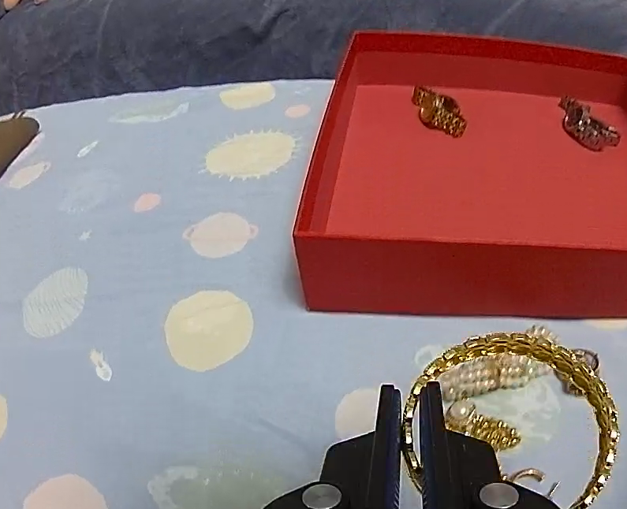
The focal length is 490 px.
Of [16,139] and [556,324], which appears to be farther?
[16,139]

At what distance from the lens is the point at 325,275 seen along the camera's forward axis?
8.29 inches

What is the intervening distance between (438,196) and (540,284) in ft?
0.329

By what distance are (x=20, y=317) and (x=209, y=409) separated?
0.139 meters

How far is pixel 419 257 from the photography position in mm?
194

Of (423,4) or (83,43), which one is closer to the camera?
(423,4)

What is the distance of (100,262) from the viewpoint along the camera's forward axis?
269 mm

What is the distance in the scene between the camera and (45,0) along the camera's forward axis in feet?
2.705

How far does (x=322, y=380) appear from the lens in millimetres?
203

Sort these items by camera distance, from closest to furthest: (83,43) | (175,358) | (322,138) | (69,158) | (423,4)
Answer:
(175,358) → (322,138) → (69,158) → (423,4) → (83,43)

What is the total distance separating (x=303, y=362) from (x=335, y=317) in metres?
0.028

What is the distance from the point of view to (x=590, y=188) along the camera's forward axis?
0.910 ft

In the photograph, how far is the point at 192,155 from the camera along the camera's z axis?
33.5 centimetres

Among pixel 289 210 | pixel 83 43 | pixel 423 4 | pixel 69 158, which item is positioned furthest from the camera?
pixel 83 43

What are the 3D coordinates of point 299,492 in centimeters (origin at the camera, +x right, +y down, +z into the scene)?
(-0.4, 4.2, 7.9)

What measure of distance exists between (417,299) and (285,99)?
23.5cm

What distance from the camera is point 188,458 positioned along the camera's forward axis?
0.183 metres

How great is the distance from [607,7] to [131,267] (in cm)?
82.0

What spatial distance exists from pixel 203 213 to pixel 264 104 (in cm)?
13.4

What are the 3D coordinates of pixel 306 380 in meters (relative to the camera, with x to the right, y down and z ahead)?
(-0.004, 0.053, 0.204)

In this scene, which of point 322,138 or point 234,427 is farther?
point 322,138

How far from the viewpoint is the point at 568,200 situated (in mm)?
270

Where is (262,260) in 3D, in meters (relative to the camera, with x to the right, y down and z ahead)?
(-0.027, 0.003, 0.257)
